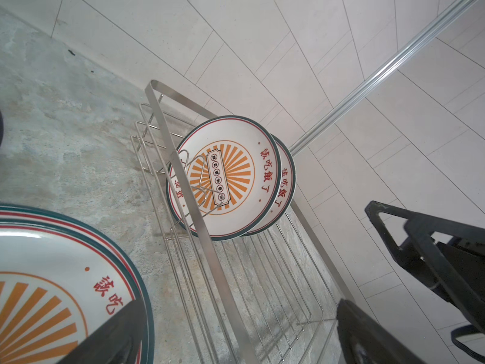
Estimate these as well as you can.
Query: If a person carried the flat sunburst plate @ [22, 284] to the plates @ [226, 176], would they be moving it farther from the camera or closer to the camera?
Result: farther
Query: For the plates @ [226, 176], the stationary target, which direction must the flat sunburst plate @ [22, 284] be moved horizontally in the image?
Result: right
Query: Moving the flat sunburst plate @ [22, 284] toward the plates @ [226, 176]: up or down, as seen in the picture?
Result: up
